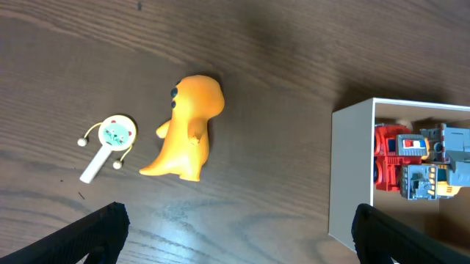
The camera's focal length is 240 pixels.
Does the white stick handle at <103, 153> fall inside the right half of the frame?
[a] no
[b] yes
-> a
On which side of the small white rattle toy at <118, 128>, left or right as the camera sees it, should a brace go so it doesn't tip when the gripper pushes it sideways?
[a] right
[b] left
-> b
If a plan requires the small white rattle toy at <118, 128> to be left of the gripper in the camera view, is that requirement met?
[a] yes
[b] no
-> a
